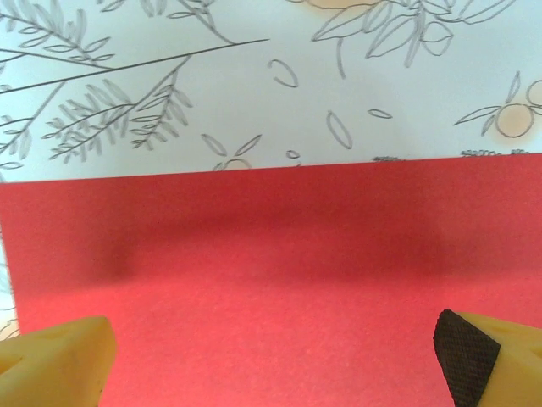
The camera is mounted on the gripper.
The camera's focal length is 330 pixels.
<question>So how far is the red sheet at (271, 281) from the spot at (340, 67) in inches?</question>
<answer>2.9</answer>
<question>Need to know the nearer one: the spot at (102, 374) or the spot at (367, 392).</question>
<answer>spot at (102, 374)</answer>
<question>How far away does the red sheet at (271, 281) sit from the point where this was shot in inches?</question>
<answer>4.4</answer>
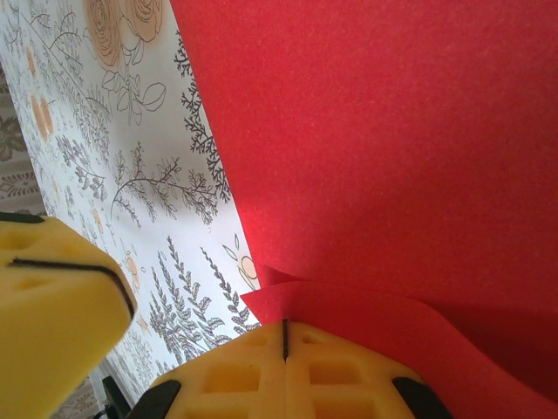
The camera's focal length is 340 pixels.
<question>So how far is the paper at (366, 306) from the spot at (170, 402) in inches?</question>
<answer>1.6</answer>
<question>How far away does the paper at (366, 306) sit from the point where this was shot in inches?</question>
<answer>2.7</answer>
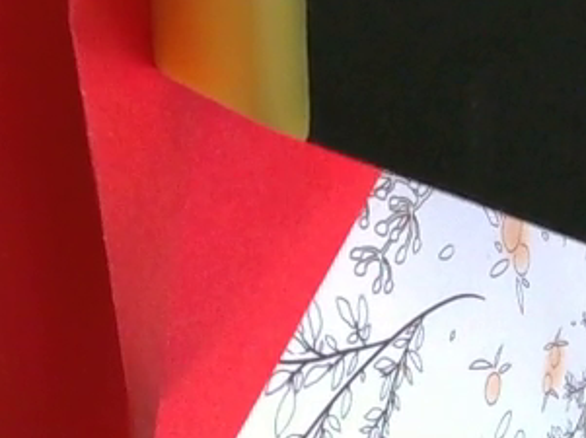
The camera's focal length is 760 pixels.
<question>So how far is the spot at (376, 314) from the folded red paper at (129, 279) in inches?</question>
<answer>2.6</answer>
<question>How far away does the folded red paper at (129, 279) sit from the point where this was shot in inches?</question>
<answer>4.2</answer>
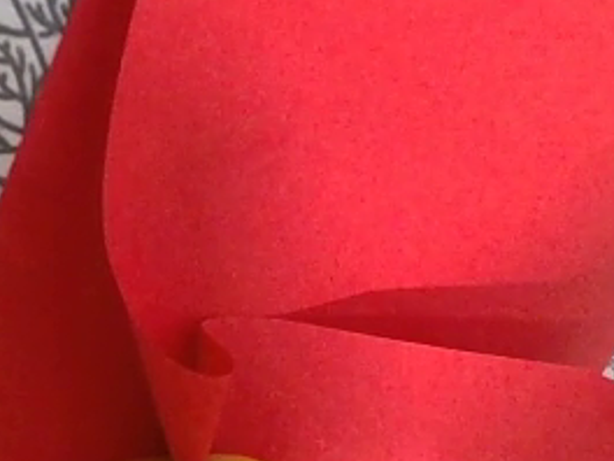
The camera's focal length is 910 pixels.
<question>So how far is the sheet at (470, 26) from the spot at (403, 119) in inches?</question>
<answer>0.4</answer>
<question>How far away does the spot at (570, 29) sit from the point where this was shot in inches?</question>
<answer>3.9</answer>
